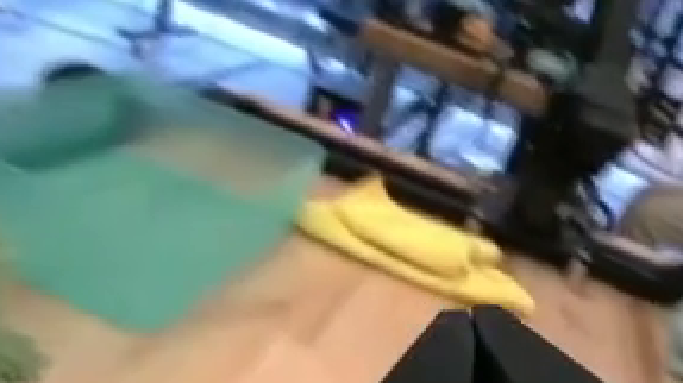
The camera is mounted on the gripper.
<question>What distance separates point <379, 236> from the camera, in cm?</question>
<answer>Estimated at 58.9 centimetres.</answer>
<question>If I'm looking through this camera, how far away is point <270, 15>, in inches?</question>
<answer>137.7 inches from the camera.</answer>
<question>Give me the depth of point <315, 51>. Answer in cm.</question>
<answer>About 340.4 centimetres.</answer>
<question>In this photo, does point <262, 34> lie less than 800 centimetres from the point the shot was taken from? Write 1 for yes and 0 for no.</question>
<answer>1</answer>
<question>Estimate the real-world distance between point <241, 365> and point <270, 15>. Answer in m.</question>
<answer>Around 3.220 metres, point to point.</answer>
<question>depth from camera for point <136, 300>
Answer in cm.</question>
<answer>Somewhere near 40.9 centimetres.</answer>
